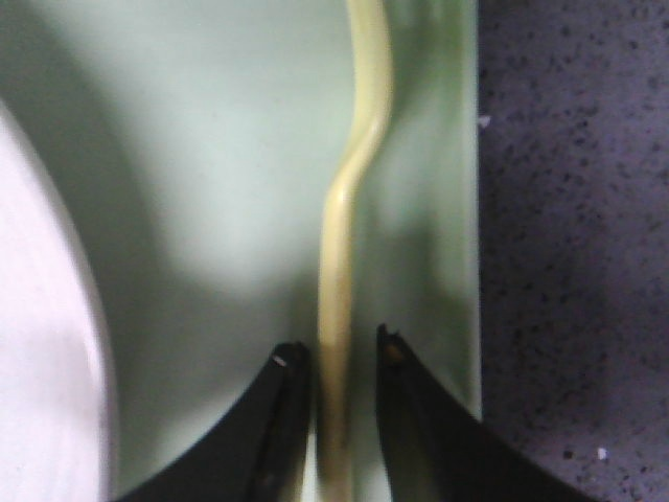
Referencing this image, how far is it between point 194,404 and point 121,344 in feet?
0.078

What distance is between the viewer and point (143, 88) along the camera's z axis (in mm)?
121

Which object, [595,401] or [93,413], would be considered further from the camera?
[595,401]

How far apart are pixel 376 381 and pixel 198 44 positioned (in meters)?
0.089

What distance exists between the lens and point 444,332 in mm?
128

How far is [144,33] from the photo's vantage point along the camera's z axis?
120 millimetres

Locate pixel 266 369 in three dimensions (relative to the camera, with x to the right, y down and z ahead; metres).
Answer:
(-0.012, 0.025, 0.098)

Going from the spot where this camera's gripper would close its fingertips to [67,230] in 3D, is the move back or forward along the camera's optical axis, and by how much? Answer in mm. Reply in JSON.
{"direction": "back", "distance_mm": 20}

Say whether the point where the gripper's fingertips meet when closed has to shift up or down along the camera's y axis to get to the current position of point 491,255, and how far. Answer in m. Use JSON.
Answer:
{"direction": "up", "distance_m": 0.028}

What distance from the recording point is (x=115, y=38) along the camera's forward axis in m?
0.120

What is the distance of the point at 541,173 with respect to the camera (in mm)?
126

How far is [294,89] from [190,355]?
0.070m

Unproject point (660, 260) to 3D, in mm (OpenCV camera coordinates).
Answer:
(81, 5, 128)

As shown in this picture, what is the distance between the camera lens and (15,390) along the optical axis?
0.126m

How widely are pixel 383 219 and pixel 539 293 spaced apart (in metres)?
0.044

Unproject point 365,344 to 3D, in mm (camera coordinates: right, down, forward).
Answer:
(9, 26, 129)

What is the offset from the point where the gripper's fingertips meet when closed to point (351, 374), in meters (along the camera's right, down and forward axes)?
(0.002, 0.002, 0.011)

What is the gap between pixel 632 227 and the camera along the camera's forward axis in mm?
127

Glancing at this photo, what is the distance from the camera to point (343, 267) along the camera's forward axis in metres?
0.112

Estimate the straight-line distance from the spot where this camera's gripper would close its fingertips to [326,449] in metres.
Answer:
0.016

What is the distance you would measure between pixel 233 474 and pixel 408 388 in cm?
3.5

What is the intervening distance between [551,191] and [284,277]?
68 mm

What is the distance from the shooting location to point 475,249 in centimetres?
12.4

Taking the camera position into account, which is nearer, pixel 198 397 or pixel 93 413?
pixel 93 413

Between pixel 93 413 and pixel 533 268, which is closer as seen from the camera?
pixel 93 413
